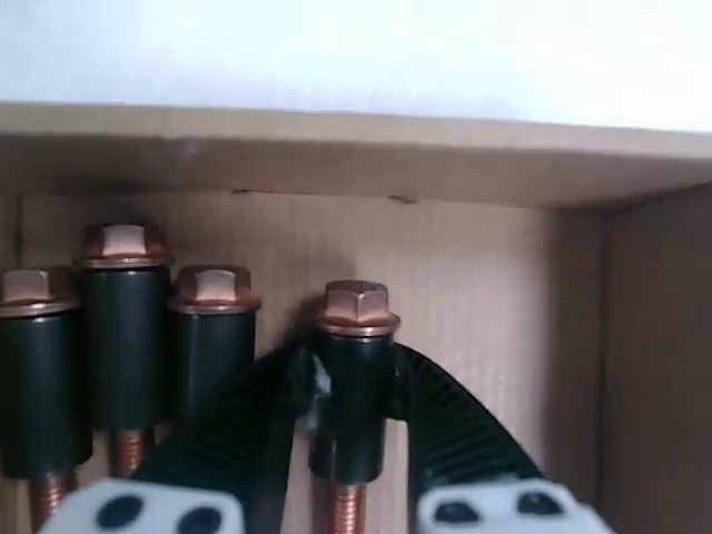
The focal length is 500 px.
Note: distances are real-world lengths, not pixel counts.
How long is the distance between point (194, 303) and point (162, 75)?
0.207 ft

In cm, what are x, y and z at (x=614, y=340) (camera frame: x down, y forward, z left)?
(2.0, 13.5, -6.6)

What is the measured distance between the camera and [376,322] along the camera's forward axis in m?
0.111

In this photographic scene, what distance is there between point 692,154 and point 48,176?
13.1cm

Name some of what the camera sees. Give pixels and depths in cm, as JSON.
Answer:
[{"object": "cardboard box", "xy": [335, 156], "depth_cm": 9.7}]

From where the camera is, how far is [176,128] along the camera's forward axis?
0.279 ft

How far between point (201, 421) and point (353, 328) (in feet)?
0.115

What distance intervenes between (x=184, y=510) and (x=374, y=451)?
0.052m

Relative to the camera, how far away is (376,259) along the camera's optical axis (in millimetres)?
135

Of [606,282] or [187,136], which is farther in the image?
[606,282]

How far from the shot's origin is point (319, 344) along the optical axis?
0.371 ft

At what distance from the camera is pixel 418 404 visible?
10.1 centimetres

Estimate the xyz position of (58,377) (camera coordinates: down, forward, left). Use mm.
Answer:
(24, 108, 66)

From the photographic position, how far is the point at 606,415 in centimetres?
13.8

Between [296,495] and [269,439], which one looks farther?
[296,495]

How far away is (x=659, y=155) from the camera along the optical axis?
0.092 metres

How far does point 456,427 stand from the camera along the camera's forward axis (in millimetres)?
94
